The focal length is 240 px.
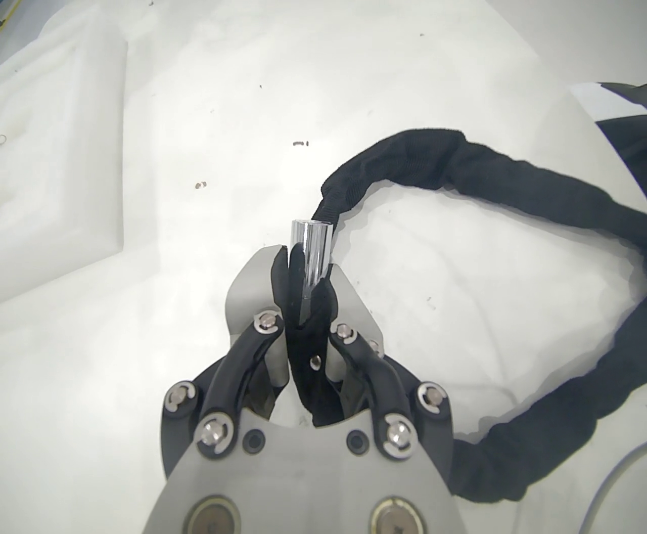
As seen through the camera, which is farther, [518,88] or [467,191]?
[518,88]

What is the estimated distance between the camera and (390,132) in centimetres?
16.6

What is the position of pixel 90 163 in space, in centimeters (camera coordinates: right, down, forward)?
(-16.2, -8.0, 16.9)

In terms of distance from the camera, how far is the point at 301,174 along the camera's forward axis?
0.17m

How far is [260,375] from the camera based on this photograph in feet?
0.25

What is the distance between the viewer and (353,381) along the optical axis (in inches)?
3.12

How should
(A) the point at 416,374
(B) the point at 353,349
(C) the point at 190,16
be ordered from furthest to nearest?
1. (C) the point at 190,16
2. (A) the point at 416,374
3. (B) the point at 353,349

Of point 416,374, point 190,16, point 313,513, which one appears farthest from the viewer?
point 190,16

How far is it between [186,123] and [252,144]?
72mm

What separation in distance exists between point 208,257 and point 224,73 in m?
0.18

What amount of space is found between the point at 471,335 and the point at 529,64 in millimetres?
219

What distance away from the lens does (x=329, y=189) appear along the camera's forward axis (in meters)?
0.14

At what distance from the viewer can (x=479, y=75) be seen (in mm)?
171

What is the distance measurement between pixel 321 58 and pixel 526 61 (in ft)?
0.54

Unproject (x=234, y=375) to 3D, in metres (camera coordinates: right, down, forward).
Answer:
(-0.021, 0.030, 0.068)

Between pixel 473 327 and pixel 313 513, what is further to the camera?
pixel 473 327

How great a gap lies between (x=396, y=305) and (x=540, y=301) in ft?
0.25

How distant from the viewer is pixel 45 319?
16.2 cm

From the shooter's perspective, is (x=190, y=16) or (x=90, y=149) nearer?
(x=90, y=149)

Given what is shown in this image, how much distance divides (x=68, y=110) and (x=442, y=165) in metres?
0.27

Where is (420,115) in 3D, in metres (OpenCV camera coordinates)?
(0.079, -0.111, 0.167)

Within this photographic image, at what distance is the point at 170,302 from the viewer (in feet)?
0.50

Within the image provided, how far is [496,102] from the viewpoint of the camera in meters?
0.16
